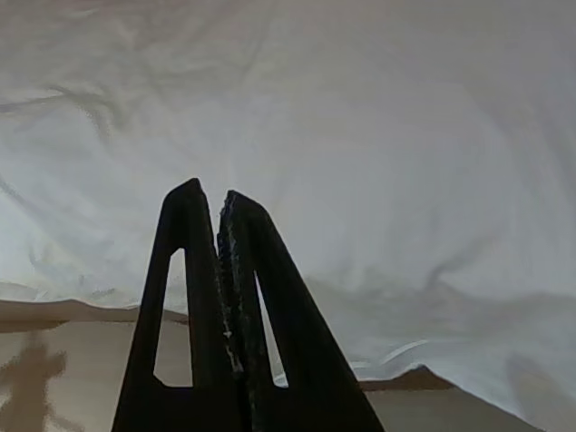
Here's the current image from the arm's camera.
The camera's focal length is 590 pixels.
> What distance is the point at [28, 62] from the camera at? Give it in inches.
31.1 inches
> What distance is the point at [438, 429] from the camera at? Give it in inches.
38.9 inches
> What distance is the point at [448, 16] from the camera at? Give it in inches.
22.0 inches
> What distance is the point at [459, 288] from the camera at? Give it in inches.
21.2 inches
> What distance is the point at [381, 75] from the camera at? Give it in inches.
22.1 inches
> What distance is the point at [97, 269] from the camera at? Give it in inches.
28.9 inches
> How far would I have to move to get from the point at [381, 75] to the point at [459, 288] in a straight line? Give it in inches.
7.9 inches
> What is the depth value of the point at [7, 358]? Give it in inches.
49.0 inches
